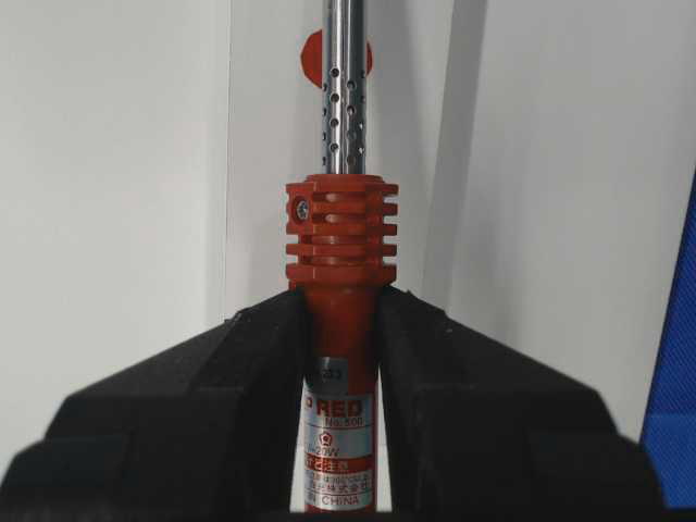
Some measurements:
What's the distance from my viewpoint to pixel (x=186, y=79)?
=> 20.2 centimeters
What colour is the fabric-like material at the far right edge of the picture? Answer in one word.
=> Blue
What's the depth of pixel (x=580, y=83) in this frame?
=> 20.7 centimeters
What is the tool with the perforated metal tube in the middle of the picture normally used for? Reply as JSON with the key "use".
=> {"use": "melting solder to join electronic parts or wires"}
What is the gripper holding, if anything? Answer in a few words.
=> A red-handled soldering iron
